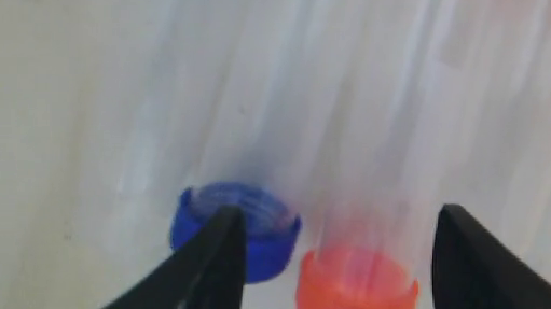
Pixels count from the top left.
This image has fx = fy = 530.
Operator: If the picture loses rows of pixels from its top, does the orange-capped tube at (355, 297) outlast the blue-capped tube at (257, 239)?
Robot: Yes
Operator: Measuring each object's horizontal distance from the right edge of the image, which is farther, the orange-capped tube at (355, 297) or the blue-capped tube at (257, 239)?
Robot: The blue-capped tube
